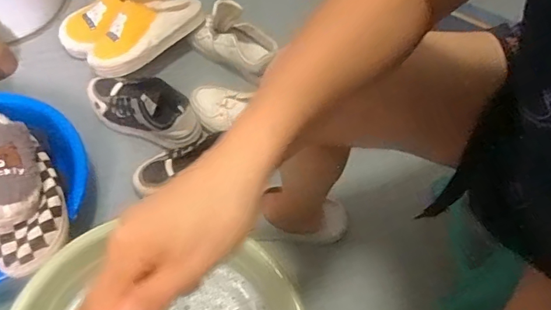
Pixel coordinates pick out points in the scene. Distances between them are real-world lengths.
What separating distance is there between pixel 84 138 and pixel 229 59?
0.320m

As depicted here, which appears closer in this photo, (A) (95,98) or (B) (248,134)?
(B) (248,134)

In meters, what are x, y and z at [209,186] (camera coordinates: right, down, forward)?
(-0.038, 0.018, 0.263)

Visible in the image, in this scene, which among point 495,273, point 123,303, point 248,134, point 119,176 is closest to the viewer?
point 123,303

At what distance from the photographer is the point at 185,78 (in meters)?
0.994

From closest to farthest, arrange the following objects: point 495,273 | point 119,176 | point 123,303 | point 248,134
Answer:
point 123,303 → point 248,134 → point 495,273 → point 119,176

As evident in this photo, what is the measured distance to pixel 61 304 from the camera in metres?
0.636

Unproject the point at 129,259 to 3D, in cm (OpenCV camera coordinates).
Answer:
(-8.1, 5.8, 25.4)

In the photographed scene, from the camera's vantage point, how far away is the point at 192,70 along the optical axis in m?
0.998

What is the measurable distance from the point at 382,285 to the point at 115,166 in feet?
1.757

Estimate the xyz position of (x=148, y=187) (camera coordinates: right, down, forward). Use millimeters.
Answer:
(-227, 58, 824)

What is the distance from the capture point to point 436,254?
0.808 m

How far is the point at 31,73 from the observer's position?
0.946 m

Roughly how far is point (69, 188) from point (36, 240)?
131 mm

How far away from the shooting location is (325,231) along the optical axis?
0.828m

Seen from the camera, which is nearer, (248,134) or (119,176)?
(248,134)

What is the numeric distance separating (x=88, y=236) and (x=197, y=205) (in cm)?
44.9

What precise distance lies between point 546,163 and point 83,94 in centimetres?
84.1

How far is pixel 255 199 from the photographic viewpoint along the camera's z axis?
26.7 cm

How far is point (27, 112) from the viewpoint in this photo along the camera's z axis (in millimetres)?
800

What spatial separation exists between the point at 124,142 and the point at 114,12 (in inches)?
10.07

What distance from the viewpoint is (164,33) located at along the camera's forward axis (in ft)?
2.949

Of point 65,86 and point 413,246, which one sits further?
point 65,86
